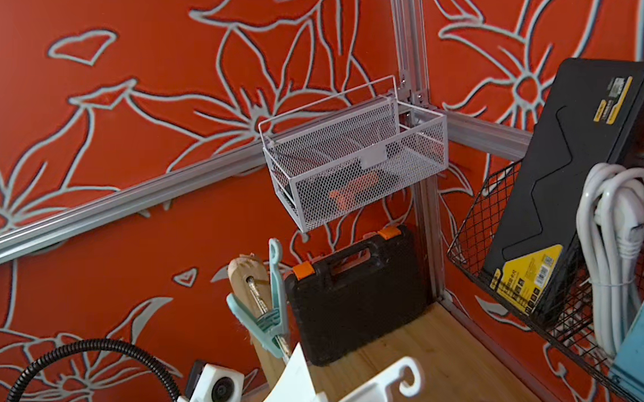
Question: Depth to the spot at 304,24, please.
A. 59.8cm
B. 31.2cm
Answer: A. 59.8cm

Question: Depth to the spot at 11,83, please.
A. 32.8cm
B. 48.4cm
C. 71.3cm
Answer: B. 48.4cm

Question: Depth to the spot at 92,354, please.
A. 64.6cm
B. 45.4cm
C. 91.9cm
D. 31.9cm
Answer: A. 64.6cm

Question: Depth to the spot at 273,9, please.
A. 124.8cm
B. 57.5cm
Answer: B. 57.5cm

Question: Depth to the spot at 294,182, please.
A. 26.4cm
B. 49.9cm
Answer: B. 49.9cm

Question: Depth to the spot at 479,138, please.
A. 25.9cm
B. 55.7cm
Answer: B. 55.7cm

